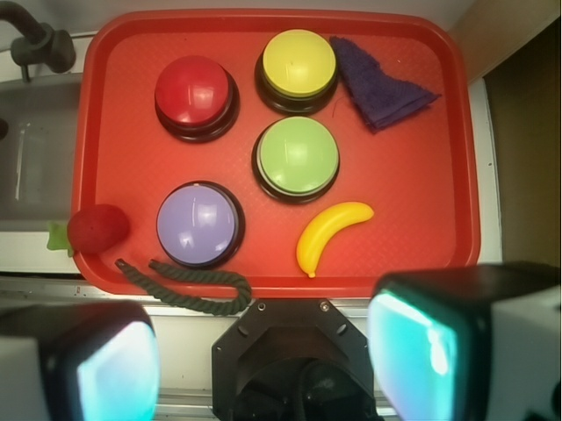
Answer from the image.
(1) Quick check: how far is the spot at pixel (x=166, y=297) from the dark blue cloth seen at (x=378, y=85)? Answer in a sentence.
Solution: That's roughly 29.9 cm.
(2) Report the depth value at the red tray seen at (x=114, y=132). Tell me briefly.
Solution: 29.9 cm, roughly.
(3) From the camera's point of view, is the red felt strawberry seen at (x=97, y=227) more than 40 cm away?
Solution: No.
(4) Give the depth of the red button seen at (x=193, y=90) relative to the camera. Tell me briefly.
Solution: Estimated at 27.0 cm.
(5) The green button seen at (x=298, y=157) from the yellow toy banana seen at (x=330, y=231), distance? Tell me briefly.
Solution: 7.5 cm
